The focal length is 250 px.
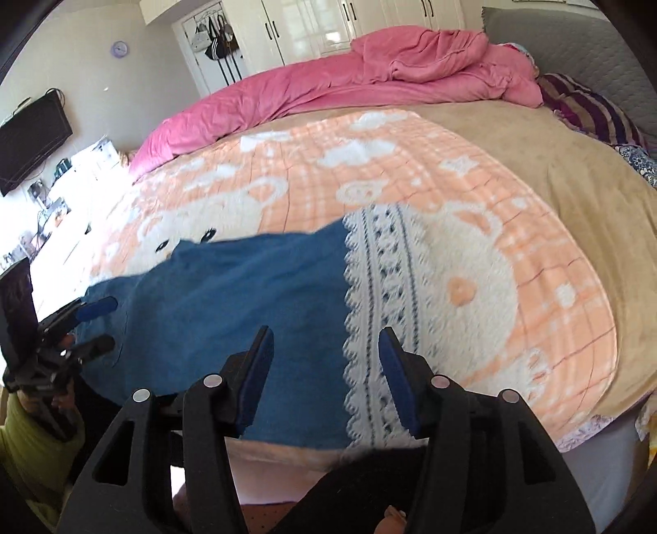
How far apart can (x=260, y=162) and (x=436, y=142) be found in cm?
34.6

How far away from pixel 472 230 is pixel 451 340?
0.126 metres

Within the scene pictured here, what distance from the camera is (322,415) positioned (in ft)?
0.497

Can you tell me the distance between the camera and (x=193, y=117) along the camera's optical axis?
2.475 feet

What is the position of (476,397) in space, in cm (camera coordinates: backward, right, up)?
(-6.8, 5.2, -4.5)

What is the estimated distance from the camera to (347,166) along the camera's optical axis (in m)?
0.380

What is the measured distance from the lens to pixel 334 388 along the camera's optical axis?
0.160m

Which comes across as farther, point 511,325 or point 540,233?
point 540,233

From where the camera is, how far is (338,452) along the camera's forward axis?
0.140 metres

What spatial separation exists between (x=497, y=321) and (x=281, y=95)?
89.8cm

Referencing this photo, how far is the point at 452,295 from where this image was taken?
182mm

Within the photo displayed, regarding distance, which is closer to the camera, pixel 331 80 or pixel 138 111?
pixel 331 80

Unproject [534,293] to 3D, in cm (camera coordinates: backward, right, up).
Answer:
(-15.8, 17.5, -2.0)

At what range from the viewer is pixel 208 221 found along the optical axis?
1.244 ft

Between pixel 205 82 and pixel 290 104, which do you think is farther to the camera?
pixel 205 82

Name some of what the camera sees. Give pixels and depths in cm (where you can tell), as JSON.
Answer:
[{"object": "tan sheet", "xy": [575, 173]}, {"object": "monitor", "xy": [33, 136]}, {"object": "pants", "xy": [230, 296], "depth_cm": 23.4}, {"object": "grey headboard", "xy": [596, 41]}, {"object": "white lace-patterned band", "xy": [382, 312]}, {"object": "bunched pink duvet", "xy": [370, 78], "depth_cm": 61.8}]

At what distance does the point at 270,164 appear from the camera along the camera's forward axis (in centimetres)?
44.8

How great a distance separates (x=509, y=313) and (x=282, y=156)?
0.461 meters
